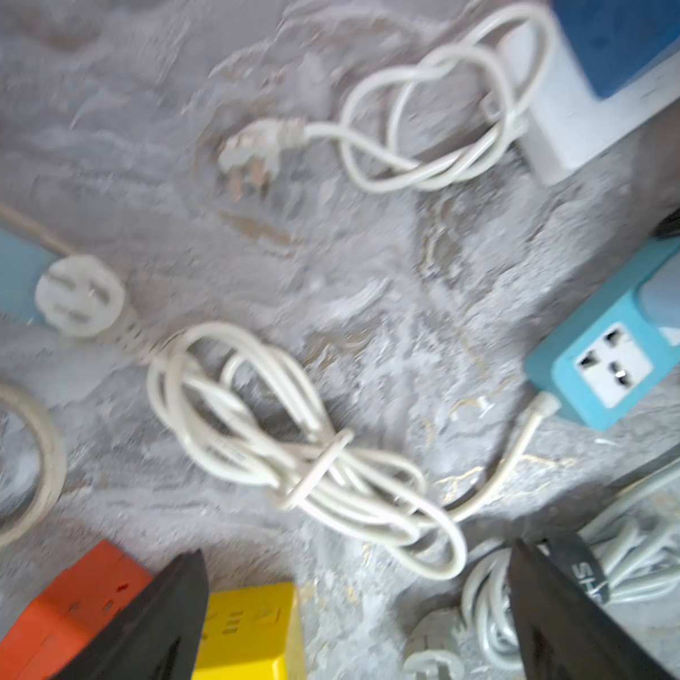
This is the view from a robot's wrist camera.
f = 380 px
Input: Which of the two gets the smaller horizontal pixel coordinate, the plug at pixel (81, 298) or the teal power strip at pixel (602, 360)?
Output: The plug.
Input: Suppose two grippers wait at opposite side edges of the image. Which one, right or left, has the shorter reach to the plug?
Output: Left.
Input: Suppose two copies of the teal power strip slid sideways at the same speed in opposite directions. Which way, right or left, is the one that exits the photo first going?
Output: Right.
